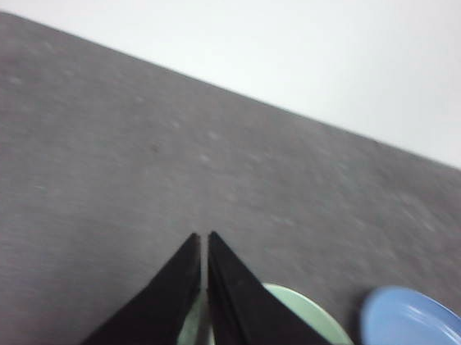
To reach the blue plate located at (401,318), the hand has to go right.
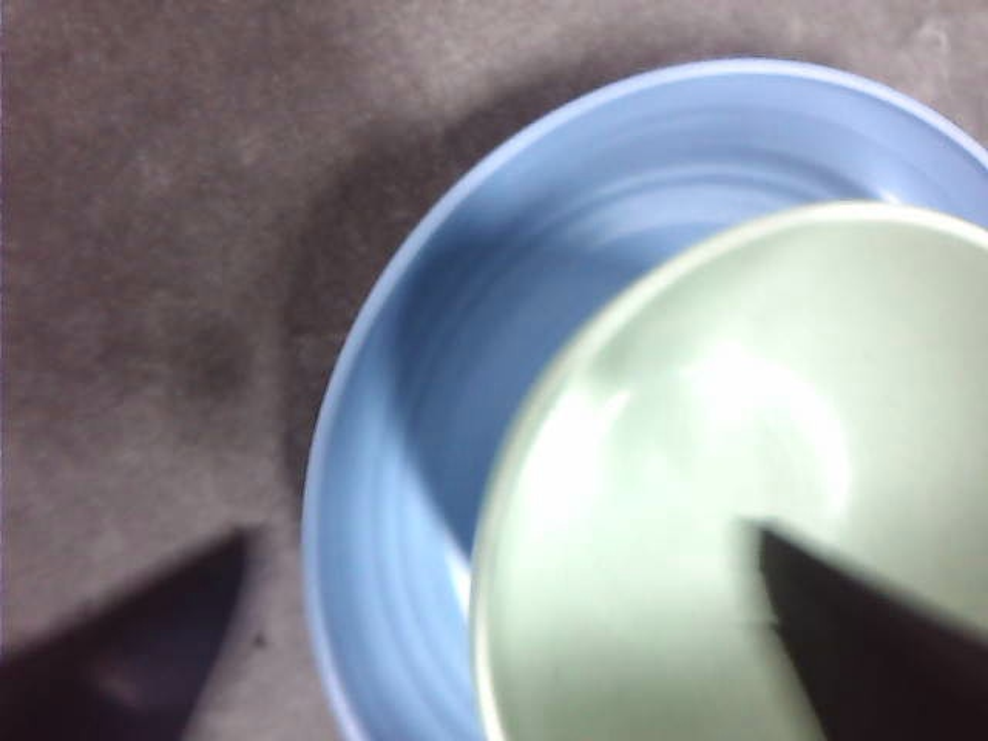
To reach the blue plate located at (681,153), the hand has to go right.
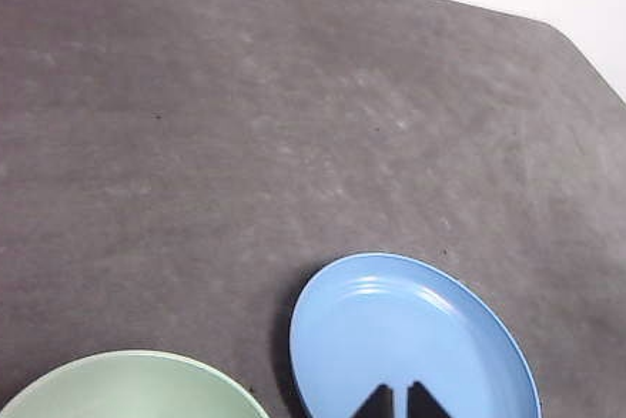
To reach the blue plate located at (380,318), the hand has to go left.
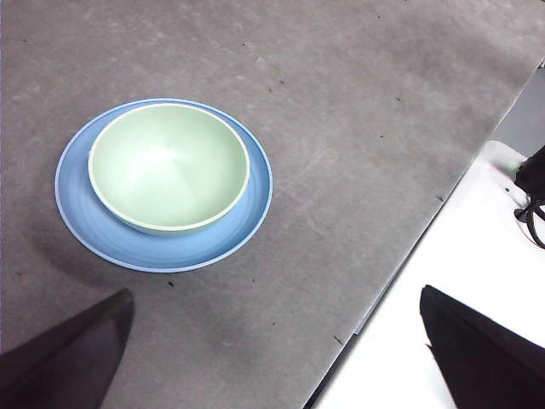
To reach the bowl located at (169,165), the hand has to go left.
